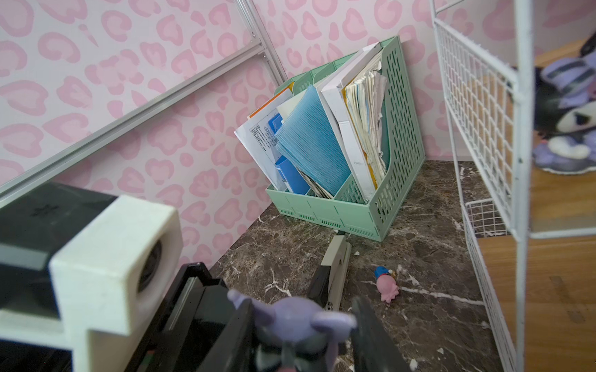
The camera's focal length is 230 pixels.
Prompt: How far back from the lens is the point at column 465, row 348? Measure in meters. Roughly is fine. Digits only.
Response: 0.28

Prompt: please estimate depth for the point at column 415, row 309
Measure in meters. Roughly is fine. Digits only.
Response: 0.34

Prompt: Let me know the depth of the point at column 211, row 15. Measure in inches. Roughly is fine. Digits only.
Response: 24

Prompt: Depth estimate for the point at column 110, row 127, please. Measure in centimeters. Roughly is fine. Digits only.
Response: 49

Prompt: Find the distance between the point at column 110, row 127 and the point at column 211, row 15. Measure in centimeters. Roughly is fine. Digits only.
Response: 37

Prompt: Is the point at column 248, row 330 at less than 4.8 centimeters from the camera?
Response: nope

